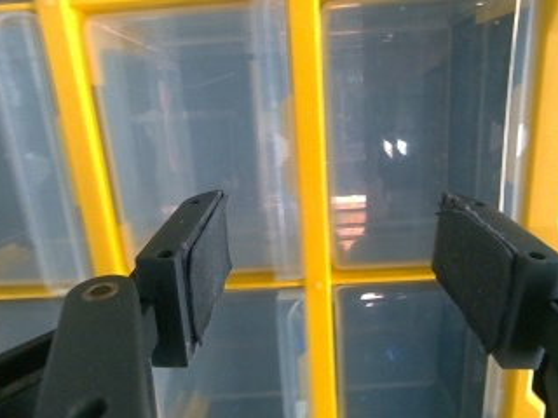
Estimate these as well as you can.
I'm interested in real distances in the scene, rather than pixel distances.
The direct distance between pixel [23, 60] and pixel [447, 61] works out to 17.1 centimetres.
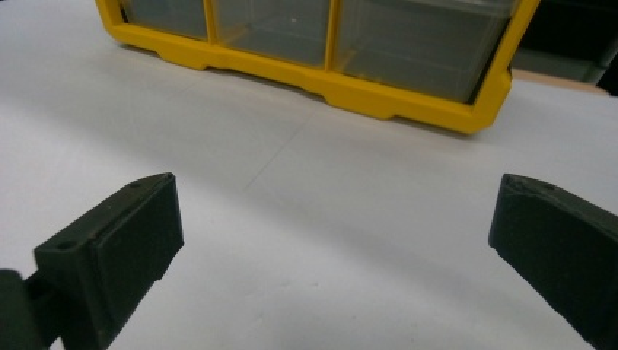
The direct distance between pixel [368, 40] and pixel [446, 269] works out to 17.4 centimetres.
